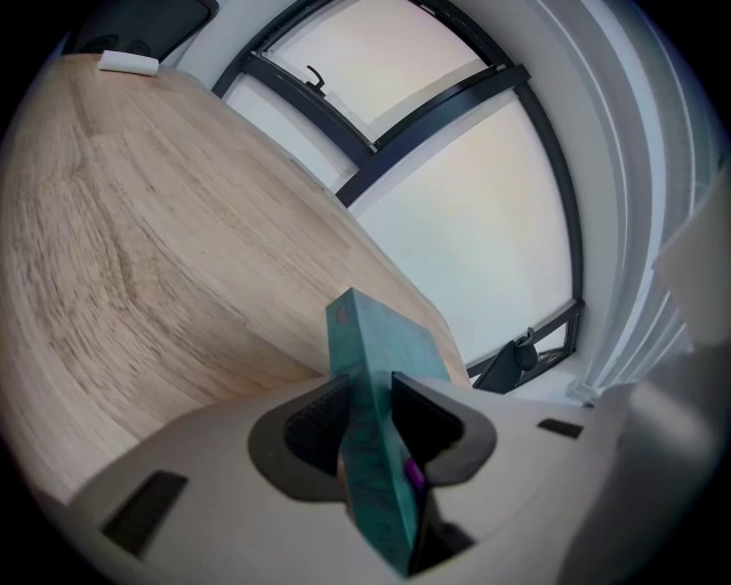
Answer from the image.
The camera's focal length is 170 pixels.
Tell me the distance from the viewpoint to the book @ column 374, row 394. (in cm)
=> It's 9.2 centimeters away.
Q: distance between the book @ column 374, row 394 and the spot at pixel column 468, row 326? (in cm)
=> I get 125.0 centimeters.
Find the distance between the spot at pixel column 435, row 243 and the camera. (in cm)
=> I'd estimate 81.3 centimeters.
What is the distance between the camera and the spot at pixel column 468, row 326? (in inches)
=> That's 43.3 inches.
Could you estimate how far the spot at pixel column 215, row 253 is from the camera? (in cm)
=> The camera is 9.5 centimeters from the spot at pixel column 215, row 253.
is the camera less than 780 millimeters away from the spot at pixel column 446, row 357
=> yes
